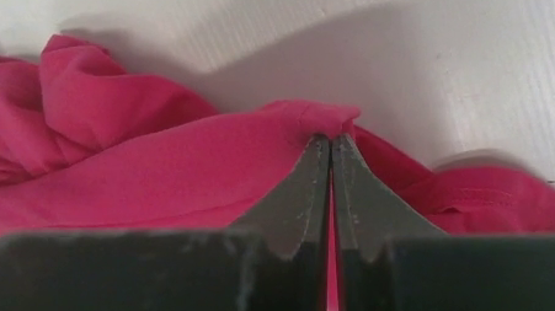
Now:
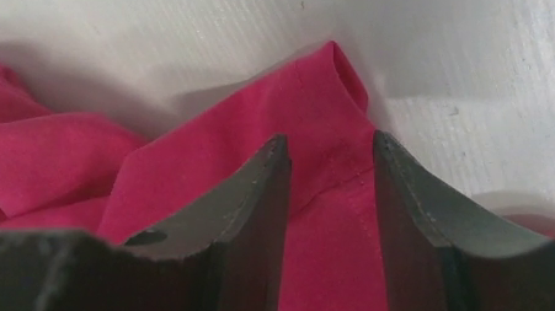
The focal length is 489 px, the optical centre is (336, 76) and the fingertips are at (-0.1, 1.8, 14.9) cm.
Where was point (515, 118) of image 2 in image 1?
[482, 60]
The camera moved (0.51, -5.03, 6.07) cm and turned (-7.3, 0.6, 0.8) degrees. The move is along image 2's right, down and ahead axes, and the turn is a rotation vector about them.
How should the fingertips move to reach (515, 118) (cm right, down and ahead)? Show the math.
Same point in image 1: (482, 60)
Lens distortion: small
Without the rotation = (482, 60) rotated by (7.3, -0.6, -0.8) degrees = (478, -5)
Parallax in y = -5 − 118 = -123 px
Pixels from centre = -5 − 76 = -81 px
Depth = (focal length × move down − pixels from centre × move ahead) / parallax = (489 × (-5.03) − (-81) × 6.07) / (-123) = (-2459.67 − (-491.67)) / (-123) = -1968 / (-123) = 16.0 cm
Right of the camera = (x − centre x) × depth / focal length = (515 − 336) × 16.0 / 489 = 5.9 cm
Down from the camera = (y − centre y) × depth / focal length = (118 − 76) × 16.0 / 489 = 1.4 cm
Offset = (right, down, depth) − fingertips = (5.9, 1.4, 16.0) − (-0.1, 1.8, 14.9) = (6.0, -0.4, 1.1) cm
Between the fingers? no
